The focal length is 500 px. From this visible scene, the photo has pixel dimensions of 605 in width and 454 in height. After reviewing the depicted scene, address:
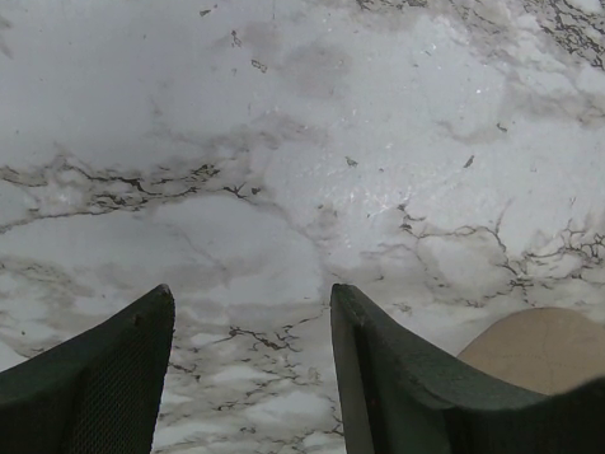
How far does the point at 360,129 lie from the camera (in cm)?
20.2

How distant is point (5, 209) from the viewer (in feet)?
0.574

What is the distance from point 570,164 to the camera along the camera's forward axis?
0.238 metres

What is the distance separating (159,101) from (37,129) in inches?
1.70

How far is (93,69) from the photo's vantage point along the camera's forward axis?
0.547 feet

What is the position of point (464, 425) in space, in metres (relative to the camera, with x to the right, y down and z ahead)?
(0.016, 0.020, 0.050)

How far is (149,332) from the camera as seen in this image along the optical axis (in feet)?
0.379

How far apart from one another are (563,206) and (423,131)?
8.9 cm

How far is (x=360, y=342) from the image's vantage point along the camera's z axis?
0.336ft

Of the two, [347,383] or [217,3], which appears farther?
[217,3]

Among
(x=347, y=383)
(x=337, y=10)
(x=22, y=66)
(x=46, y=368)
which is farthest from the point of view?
(x=337, y=10)

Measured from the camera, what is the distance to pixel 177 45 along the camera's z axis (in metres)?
0.172

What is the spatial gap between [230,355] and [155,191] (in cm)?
8.5

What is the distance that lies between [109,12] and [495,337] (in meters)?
0.227

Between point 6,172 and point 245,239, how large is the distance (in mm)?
92

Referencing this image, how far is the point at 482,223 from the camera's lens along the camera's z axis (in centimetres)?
23.7

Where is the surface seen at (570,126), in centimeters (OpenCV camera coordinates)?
(12.0, -4.5, 23.0)

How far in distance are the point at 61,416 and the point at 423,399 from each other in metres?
0.050

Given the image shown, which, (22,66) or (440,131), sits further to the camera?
(440,131)

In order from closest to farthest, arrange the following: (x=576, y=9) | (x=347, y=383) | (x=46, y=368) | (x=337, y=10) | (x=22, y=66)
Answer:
1. (x=46, y=368)
2. (x=347, y=383)
3. (x=22, y=66)
4. (x=337, y=10)
5. (x=576, y=9)

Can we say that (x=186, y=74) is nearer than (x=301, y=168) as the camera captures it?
Yes

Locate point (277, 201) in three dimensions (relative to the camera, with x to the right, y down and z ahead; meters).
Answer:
(-0.010, -0.010, 0.204)

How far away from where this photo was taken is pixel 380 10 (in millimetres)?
187
